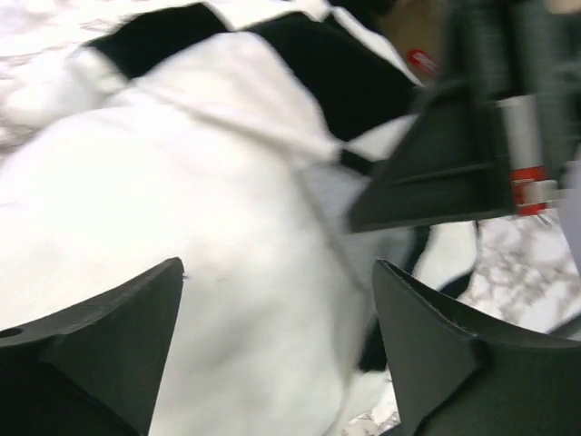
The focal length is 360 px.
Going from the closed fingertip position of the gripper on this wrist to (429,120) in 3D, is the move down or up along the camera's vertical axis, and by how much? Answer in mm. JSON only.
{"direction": "up", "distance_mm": 68}

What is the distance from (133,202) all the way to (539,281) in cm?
64.6

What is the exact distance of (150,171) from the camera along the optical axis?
0.744ft

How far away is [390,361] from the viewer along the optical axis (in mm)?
123

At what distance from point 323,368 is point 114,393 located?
0.184m

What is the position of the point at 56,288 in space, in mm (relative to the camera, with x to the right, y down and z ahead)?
(-132, 37, 196)

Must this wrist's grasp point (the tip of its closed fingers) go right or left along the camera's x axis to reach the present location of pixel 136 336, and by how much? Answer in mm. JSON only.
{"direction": "left", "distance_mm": 40}

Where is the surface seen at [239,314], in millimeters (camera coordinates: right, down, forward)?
(-35, 59, 226)

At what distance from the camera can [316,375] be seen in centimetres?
25.0

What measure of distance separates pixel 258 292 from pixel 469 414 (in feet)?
0.565

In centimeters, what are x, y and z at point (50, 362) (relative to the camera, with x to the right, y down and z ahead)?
(-4.7, 2.7, 6.8)

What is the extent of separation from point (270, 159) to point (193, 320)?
0.392 feet

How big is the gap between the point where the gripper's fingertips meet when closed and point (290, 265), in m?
0.095

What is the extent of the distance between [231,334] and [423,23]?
424 millimetres

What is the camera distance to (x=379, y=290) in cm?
13.9

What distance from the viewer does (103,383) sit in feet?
0.284

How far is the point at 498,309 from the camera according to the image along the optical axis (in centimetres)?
54.3

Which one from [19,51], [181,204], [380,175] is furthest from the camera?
[19,51]

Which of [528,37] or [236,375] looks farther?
[236,375]

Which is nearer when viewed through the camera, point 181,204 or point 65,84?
point 181,204

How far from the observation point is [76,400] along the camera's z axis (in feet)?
0.250

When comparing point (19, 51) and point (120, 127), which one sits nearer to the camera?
point (120, 127)

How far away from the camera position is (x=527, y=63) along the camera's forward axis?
0.430ft

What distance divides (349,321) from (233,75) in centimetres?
20.3

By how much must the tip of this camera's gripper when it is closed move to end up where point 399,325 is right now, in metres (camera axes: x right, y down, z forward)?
(0.040, 0.014, -0.037)

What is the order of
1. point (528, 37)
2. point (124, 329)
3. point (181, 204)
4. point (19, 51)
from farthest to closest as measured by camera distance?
point (19, 51), point (181, 204), point (528, 37), point (124, 329)

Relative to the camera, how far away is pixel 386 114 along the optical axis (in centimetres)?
33.3
